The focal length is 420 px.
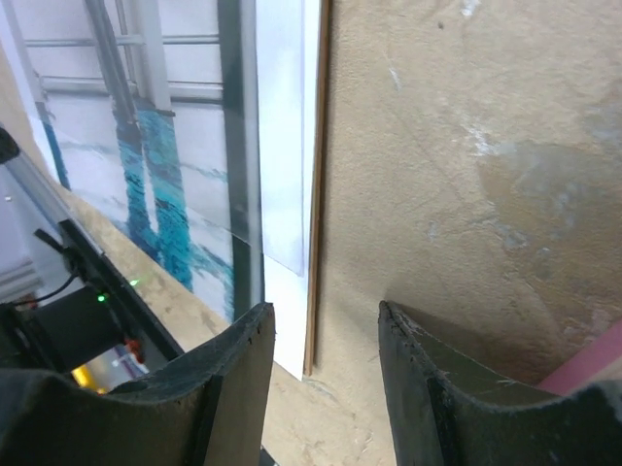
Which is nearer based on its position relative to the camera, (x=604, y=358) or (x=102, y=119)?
(x=604, y=358)

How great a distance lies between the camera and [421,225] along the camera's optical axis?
12.5cm

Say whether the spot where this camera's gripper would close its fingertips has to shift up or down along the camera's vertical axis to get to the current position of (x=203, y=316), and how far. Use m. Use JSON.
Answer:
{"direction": "down", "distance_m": 0.025}

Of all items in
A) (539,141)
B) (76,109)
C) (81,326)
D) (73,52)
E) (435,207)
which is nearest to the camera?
(539,141)

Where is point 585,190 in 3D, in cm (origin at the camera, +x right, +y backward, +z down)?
(6.1, -9.0, -0.9)

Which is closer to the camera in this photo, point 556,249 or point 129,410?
point 129,410

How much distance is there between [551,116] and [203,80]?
0.407 ft

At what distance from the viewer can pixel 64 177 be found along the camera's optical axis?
335 mm

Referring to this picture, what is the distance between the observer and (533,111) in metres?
0.091

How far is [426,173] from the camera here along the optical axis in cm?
11.6

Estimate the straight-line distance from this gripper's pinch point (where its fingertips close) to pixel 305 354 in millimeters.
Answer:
52

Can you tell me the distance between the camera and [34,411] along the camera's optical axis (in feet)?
0.106

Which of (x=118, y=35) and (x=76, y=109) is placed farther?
(x=76, y=109)

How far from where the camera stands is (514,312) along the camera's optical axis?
0.374 ft

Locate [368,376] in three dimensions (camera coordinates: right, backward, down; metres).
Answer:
(0.024, -0.173, 0.059)

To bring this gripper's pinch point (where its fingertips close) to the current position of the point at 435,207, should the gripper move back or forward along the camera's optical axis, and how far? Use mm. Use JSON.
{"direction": "back", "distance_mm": 29}

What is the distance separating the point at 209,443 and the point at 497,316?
89 mm

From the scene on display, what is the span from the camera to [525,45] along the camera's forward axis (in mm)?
87

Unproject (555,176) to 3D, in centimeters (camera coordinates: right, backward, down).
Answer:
(5.6, -9.3, -1.3)

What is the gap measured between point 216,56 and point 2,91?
0.337 metres

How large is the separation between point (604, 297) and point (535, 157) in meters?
0.037

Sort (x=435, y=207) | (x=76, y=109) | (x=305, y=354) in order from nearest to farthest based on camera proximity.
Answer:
(x=435, y=207)
(x=305, y=354)
(x=76, y=109)

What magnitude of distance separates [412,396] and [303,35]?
10.0cm

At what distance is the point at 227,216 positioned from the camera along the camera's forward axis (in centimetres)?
18.9

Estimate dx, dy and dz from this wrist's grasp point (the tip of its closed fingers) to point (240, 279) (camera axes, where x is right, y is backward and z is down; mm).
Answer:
(-38, -55, -6)

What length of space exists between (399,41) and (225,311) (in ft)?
0.539

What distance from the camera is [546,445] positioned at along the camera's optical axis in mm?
37
